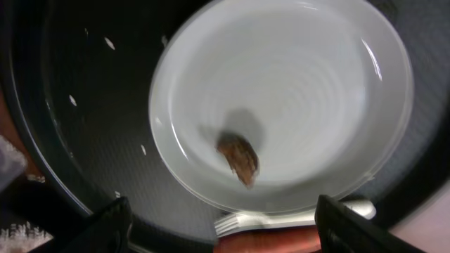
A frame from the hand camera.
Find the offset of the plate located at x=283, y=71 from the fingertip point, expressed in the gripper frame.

Right by 4.4 centimeters, up by 3.4 centimeters, forward by 10.2 centimeters

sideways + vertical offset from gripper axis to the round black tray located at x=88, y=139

Left by 12.3 centimeters, down by 2.8 centimeters

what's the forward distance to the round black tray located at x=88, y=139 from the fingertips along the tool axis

10.7 centimeters

